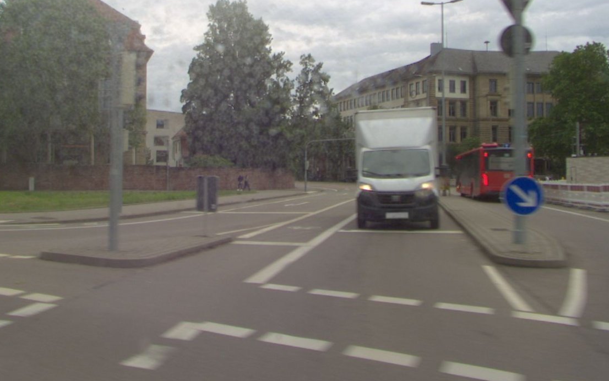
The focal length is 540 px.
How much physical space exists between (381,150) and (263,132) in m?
44.7

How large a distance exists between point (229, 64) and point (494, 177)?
4028 cm

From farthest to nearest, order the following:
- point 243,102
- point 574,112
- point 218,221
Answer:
point 574,112, point 243,102, point 218,221

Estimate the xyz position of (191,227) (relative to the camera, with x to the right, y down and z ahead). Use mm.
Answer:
(-3247, 1019, 15254)

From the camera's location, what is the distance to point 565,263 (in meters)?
8.50

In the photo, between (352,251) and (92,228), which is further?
(92,228)

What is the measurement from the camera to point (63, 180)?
45.6 metres

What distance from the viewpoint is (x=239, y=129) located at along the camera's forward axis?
6023cm

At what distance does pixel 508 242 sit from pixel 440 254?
1236 millimetres

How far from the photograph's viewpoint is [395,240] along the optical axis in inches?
462

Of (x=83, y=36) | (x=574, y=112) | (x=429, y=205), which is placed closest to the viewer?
(x=429, y=205)

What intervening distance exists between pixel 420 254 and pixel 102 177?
139 feet

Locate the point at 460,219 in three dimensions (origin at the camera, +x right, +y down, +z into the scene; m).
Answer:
(4.30, 0.75, 16.11)

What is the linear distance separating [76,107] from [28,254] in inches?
1441

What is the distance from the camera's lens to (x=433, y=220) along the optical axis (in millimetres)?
14238

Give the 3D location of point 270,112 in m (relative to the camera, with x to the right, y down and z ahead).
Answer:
(-3.96, -8.42, 60.34)

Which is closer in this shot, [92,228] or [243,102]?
[92,228]

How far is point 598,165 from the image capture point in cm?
4167

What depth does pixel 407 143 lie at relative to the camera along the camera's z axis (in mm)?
15117

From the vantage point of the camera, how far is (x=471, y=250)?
10.4 metres

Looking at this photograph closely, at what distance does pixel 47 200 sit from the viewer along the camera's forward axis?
23.7 m

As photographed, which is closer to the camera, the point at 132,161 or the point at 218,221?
the point at 218,221

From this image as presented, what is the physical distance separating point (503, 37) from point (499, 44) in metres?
0.24
